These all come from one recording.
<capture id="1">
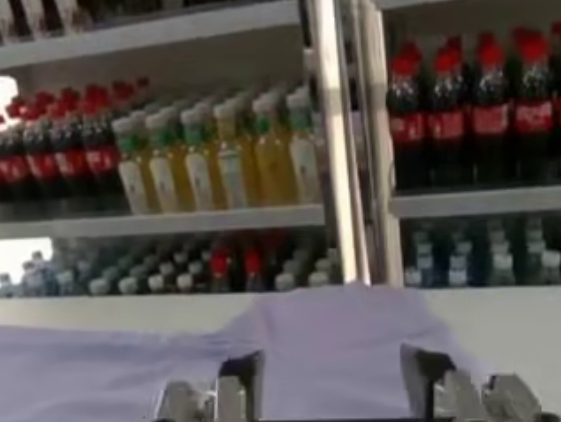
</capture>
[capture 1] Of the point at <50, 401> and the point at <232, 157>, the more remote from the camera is the point at <232, 157>.
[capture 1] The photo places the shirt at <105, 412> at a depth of 0.429 metres.
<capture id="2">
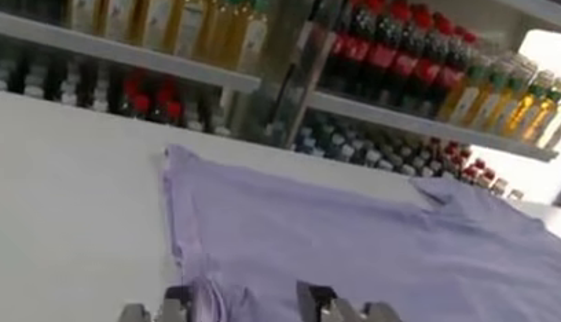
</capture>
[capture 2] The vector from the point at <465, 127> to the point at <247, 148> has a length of 0.989 metres.
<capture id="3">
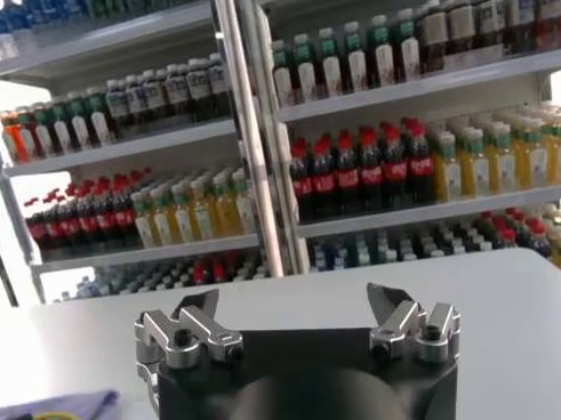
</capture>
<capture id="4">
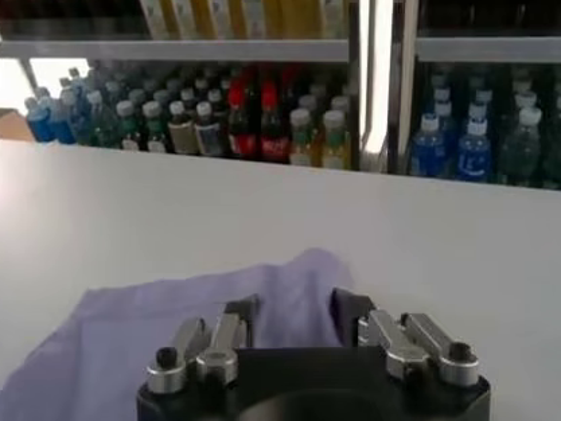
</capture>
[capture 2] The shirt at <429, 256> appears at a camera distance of 0.453 metres.
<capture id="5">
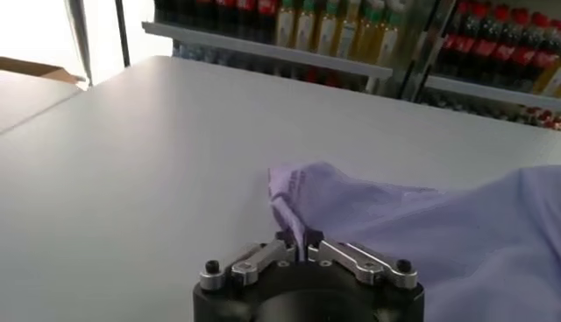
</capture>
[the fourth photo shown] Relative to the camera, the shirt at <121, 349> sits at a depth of 0.229 metres.
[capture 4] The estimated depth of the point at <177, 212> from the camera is 0.315 metres.
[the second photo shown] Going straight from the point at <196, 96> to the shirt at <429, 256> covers 0.866 metres.
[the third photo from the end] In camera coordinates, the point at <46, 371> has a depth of 0.511 metres.
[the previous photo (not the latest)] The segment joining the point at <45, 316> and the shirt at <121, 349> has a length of 0.058 metres.
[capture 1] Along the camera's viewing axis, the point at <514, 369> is 0.393 metres out.
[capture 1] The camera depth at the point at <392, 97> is 1.002 metres.
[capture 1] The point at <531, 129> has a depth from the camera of 0.954 metres.
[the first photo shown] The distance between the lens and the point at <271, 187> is 1.130 metres.
